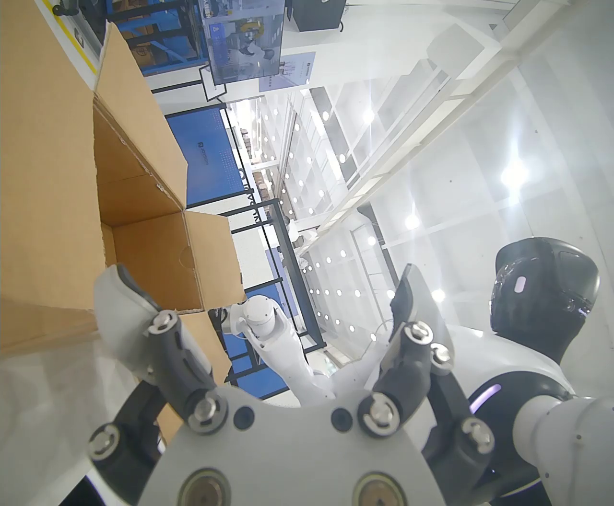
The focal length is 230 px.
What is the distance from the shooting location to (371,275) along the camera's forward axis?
20.970ft

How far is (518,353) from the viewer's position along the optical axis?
0.35 meters

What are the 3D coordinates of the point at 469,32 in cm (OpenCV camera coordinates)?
(288.4, -368.0, 335.2)

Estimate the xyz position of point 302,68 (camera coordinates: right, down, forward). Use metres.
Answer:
(0.132, -2.761, 3.255)

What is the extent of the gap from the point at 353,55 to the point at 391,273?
15.602 ft

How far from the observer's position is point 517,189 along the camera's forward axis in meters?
4.19

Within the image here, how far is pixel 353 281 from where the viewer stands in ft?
21.98

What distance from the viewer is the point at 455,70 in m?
3.64

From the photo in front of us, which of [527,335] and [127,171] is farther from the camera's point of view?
[527,335]

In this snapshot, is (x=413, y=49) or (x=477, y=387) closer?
(x=477, y=387)

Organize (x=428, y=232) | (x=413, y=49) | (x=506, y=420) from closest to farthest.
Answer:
(x=506, y=420) → (x=413, y=49) → (x=428, y=232)

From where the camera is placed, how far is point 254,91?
336.0 centimetres

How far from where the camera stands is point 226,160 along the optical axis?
11.248 feet

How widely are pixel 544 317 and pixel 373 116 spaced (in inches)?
211.33

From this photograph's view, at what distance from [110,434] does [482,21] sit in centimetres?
611.7

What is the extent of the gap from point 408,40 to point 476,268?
4.55 metres

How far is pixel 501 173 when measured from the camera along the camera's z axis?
4.30 metres

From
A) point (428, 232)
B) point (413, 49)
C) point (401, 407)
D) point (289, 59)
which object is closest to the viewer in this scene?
point (401, 407)

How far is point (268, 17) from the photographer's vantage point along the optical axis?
204.6 centimetres

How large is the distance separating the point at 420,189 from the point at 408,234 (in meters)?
1.08

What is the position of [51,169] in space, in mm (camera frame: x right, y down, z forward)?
(-153, -55, 134)

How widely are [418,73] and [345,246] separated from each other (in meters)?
4.16
